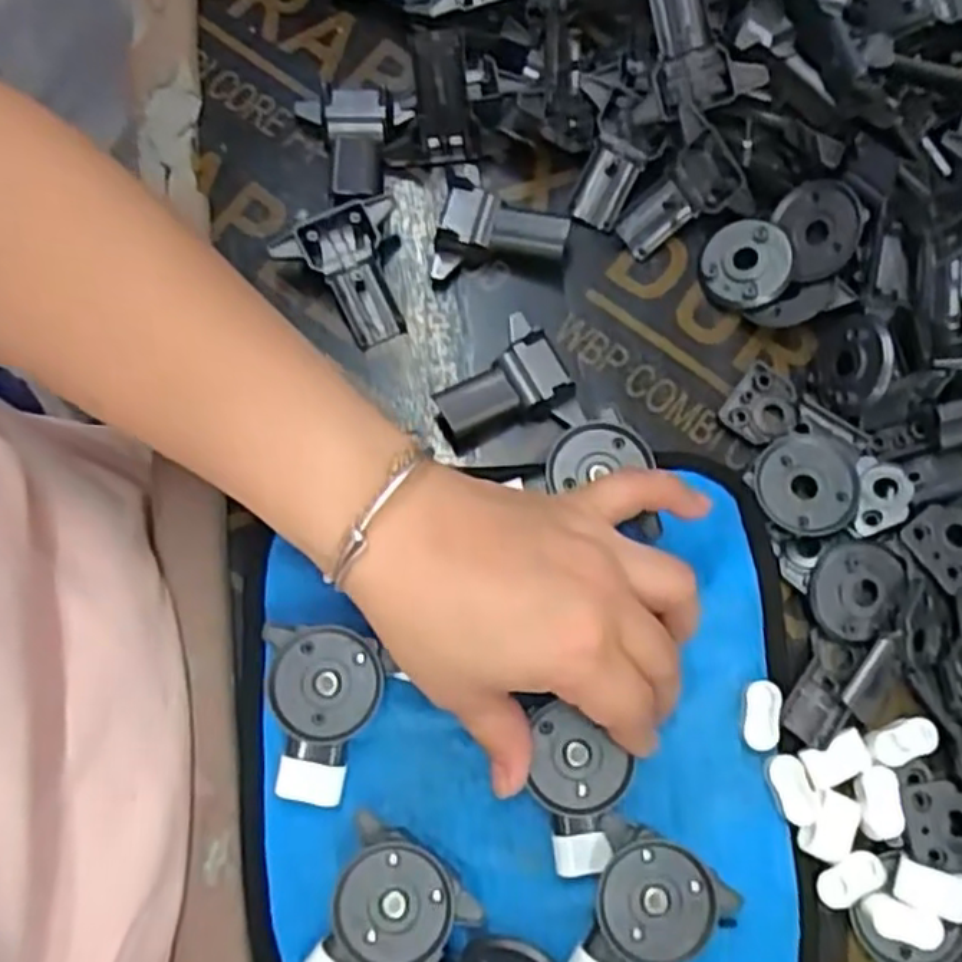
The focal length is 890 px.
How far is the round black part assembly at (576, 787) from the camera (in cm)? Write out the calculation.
Edges: (554, 698), (573, 879)
Actual size ~ 6.9 cm
Apparent size = sqrt((573 - 554)**2 + (879 - 698)**2) = 182 px
Distance = focal length * actual size / apparent size = 890 * 6.9 / 182 = 33.7 cm
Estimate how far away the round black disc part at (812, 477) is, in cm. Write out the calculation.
Edges: (752, 485), (860, 485)
Actual size ~ 4.5 cm
Apparent size = 860 - 752 = 108 px
Distance = focal length * actual size / apparent size = 890 * 4.5 / 108 = 37.1 cm
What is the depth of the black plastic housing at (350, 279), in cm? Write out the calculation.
Edges: (365, 198), (365, 350)
Actual size ~ 6.7 cm
Apparent size = 350 - 198 = 152 px
Distance = focal length * actual size / apparent size = 890 * 6.7 / 152 = 39.2 cm
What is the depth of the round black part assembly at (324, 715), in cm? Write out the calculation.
Edges: (325, 625), (325, 809)
Actual size ~ 7.0 cm
Apparent size = 809 - 625 = 184 px
Distance = focal length * actual size / apparent size = 890 * 7.0 / 184 = 33.9 cm
